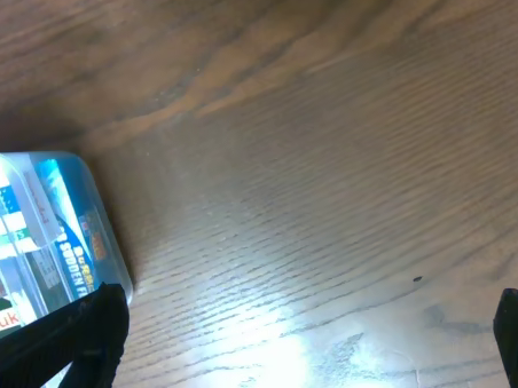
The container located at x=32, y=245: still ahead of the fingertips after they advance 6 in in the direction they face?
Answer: No.
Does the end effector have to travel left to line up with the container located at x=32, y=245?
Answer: Yes.
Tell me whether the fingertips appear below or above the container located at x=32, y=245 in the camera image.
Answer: Below.
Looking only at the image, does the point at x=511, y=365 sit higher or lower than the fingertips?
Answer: Lower.
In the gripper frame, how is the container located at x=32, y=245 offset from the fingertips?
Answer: 5.8 in left / 1.6 in down / 3.5 in forward.
